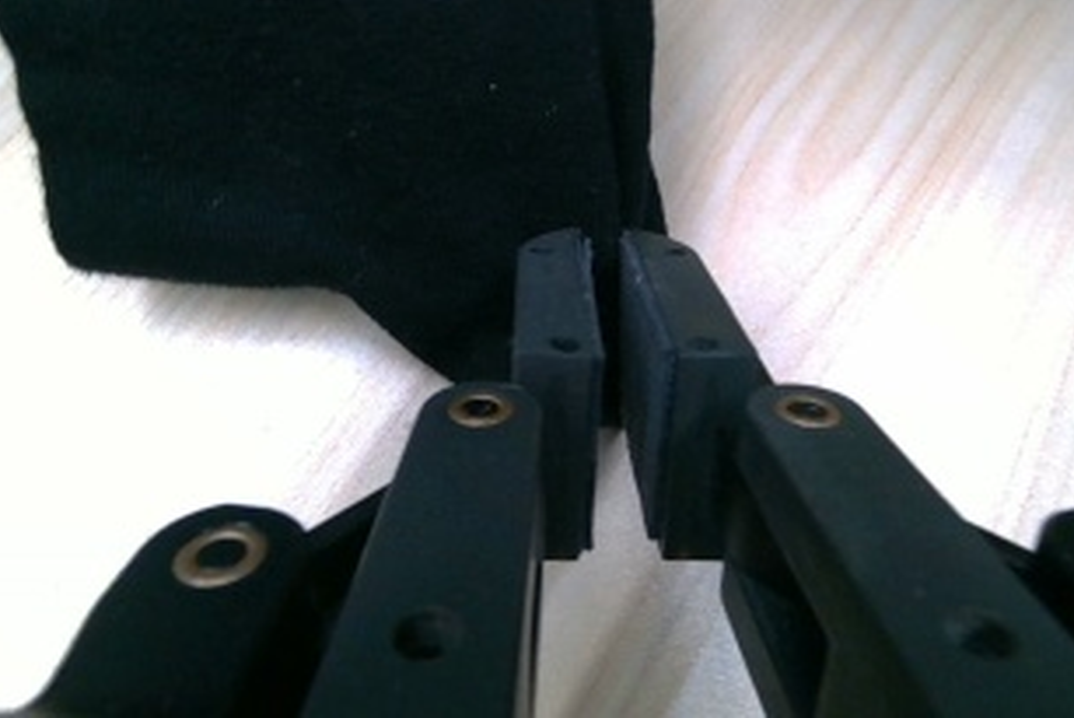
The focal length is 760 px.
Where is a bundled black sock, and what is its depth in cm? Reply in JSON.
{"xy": [334, 61], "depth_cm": 9.7}
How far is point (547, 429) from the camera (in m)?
0.079
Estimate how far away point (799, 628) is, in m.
0.068
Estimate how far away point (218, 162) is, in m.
0.100
